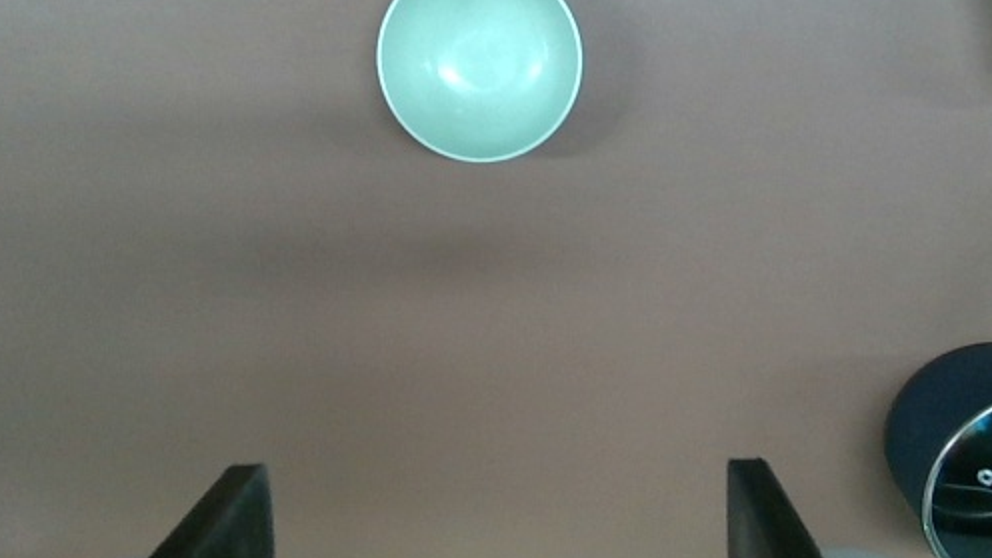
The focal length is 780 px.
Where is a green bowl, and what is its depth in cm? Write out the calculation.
Location: (479, 37)
Opposite edges: (379, 59), (581, 59)
Span in pixels = 581 - 379 = 202 px
True span: about 14.0 cm
Distance = focal length * true span / span in pixels = 780 * 14.0 / 202 = 54.1 cm
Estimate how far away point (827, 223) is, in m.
0.583
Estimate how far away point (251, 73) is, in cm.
57.2
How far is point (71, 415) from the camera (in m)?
0.647
